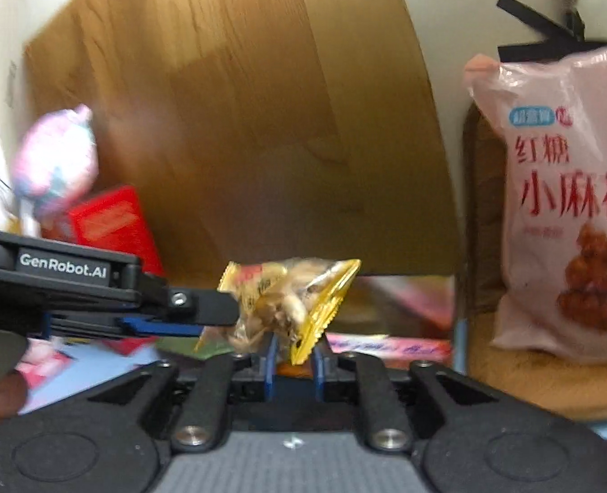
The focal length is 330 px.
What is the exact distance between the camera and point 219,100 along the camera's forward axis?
32.2 centimetres

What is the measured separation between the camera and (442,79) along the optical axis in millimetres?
253

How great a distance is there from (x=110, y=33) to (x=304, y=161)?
33.7 centimetres

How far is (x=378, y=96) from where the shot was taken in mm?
263

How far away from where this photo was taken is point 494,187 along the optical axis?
0.867 ft

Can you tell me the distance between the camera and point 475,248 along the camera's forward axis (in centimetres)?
29.9

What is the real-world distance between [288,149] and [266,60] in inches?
3.60

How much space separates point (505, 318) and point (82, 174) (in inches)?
20.56

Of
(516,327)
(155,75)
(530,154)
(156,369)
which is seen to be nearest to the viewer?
(156,369)

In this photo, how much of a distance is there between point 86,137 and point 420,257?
460mm

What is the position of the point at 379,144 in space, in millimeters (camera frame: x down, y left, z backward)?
(-92, -68, -286)

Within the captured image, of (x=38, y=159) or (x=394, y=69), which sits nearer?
(x=394, y=69)

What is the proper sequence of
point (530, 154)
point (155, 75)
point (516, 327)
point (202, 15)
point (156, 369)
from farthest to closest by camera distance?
1. point (155, 75)
2. point (202, 15)
3. point (516, 327)
4. point (530, 154)
5. point (156, 369)

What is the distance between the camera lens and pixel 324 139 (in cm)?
30.2

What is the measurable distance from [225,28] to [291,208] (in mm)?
207

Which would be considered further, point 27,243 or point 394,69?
point 394,69

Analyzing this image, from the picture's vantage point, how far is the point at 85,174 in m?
0.389

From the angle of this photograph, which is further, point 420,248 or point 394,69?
point 420,248

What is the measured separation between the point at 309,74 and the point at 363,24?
6.9cm

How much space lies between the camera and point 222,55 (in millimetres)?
299

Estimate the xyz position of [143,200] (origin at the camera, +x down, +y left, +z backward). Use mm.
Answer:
(-66, 221, -428)

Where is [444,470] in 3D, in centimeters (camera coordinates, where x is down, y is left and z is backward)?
(3.7, -2.4, -4.3)

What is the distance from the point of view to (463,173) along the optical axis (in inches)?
11.22
